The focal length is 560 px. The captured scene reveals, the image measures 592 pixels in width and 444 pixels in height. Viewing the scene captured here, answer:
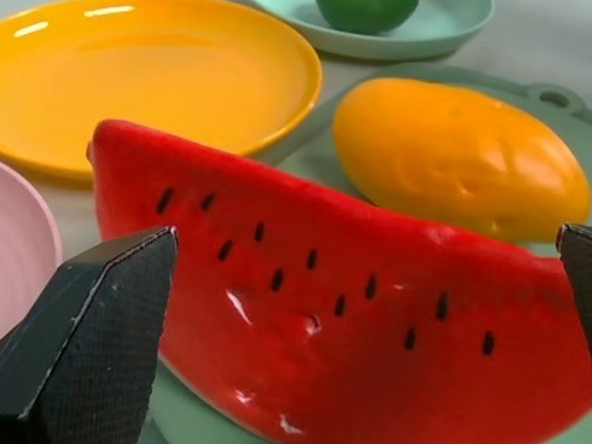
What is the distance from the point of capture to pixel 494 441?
0.440 feet

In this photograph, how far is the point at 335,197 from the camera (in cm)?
13.6

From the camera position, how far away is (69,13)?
14.20 inches

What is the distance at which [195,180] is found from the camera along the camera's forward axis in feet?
0.477

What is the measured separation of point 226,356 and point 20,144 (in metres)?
0.176

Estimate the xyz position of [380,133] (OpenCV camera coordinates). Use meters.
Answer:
(0.034, -0.036, 0.226)

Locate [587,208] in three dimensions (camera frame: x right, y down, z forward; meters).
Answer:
(0.115, -0.005, 0.217)

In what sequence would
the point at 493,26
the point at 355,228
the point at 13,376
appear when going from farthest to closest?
the point at 493,26 → the point at 355,228 → the point at 13,376

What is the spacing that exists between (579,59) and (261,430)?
36.9 centimetres

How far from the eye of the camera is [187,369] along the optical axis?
0.163 m

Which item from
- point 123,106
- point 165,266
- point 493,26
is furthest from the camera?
point 493,26

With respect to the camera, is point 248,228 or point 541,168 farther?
point 541,168

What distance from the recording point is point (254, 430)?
161 millimetres

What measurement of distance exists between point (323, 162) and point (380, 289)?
15.3cm

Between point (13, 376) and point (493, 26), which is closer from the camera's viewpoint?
point (13, 376)

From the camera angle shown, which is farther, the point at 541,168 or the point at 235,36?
the point at 235,36

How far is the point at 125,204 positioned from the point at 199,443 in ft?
0.242

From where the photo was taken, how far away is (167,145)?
148 mm

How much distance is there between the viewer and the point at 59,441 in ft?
0.204

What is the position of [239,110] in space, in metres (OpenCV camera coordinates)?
(-0.031, -0.062, 0.309)

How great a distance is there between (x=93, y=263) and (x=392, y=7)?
33.6 centimetres

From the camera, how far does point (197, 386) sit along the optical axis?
163 millimetres

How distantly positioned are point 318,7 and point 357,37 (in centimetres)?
8.5
